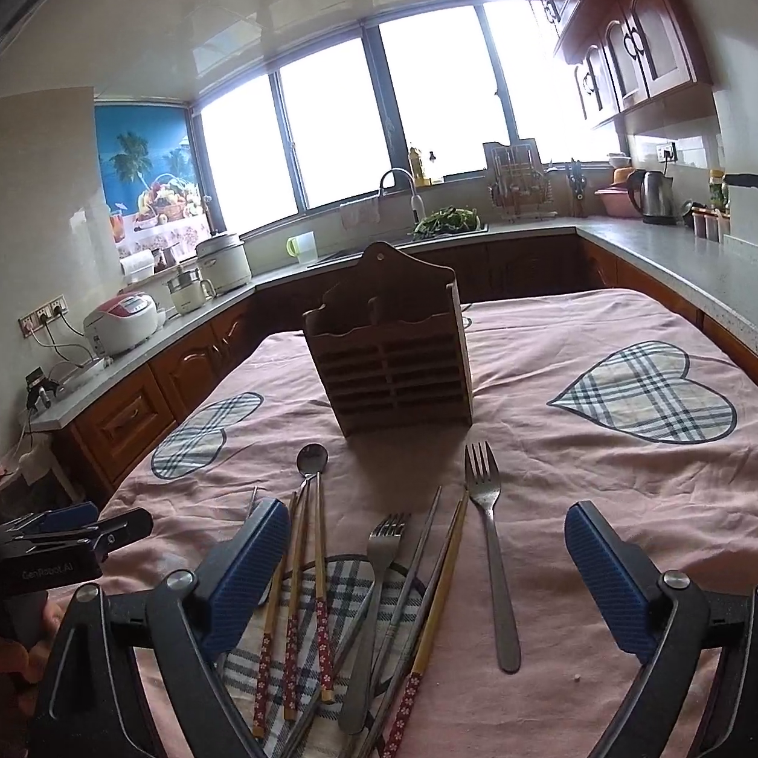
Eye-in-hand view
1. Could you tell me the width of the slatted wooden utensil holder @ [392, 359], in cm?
About 15.1 cm, judging by the image.
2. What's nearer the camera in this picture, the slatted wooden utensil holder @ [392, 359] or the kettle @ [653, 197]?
The slatted wooden utensil holder is nearer.
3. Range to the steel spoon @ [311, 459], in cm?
35.8 cm, roughly.
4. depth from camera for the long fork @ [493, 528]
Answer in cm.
24.9 cm from the camera.
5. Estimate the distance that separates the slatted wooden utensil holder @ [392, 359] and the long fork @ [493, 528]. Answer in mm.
Roughly 179 mm.
